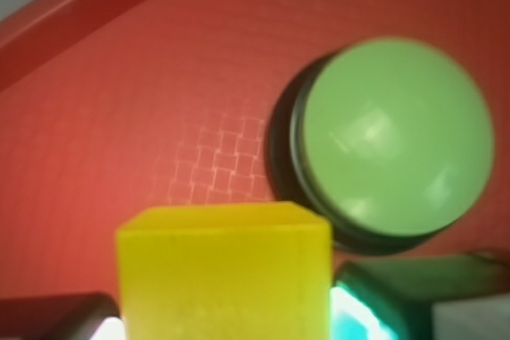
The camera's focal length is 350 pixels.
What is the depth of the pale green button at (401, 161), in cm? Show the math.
Actual span: about 7.1 cm
Edge pixels: (335, 53), (443, 229)
Apparent span = sqrt((443 - 335)^2 + (229 - 53)^2) = 206 px
Depth = focal length * actual span / apparent span = 350 * 7.1 / 206 = 12.1 cm
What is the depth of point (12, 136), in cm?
14.7
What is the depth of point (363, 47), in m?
0.12
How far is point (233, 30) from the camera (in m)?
0.16
